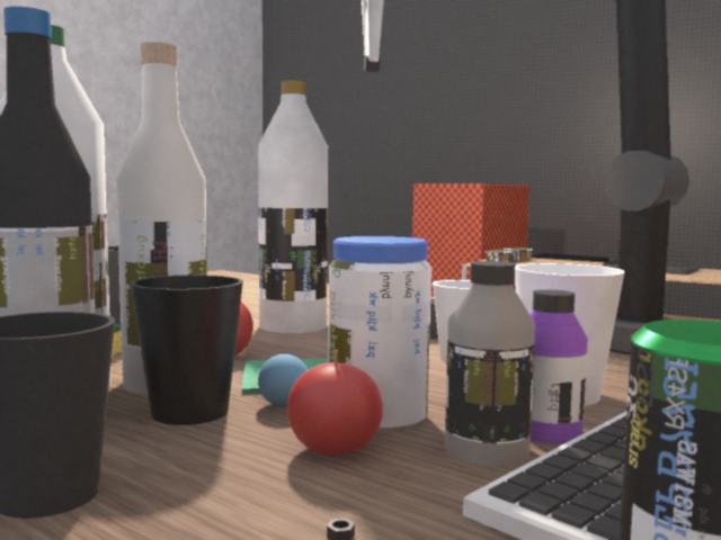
Find the real distance, not the image one, between the ball at 279,378 and the bottle at 39,182. (in cm)
22.6cm.

Which is more close to camera, the spot at 569,471 or the bottle at 39,182?
The spot at 569,471.

Compute the depth of the cup at 187,344 in camera coordinates. (in cm)
50.5cm.

Measure how far the cup at 187,344 and the spot at 180,344 are from each other. (in cm)
0.5cm.

Please estimate how far the spot at 51,288 lies from the spot at 571,412. (in cm)
37.7cm.

i need the depth for the ball at 279,378
(in cm)
54.6cm.

Quick one: depth of the spot at 51,288, in cm?
47.8cm.

Is the spot at 571,412 nearer the camera than the spot at 264,196 is?
Yep.

